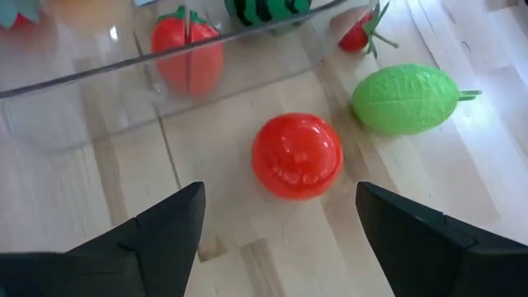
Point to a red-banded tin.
No red-banded tin visible

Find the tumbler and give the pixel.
No tumbler in view

